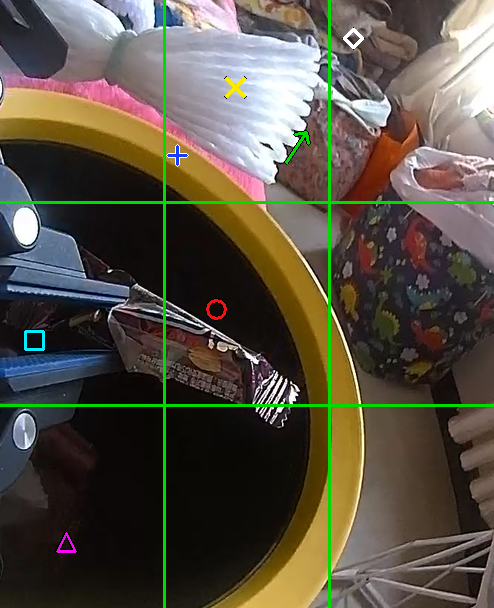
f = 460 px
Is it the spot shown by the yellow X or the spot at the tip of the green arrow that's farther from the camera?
Farther: the spot at the tip of the green arrow
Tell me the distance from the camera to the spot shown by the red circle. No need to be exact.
27 cm.
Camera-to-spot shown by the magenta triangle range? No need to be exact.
Around 25 cm.
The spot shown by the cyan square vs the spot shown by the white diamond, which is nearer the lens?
The spot shown by the cyan square is closer.
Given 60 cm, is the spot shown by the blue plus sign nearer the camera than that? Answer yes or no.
yes
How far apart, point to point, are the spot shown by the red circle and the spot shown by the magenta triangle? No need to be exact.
About 19 cm.
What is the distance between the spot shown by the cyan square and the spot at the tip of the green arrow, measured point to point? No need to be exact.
They're about 144 cm apart.
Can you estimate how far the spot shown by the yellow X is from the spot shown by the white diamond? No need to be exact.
Somewhere around 184 cm.
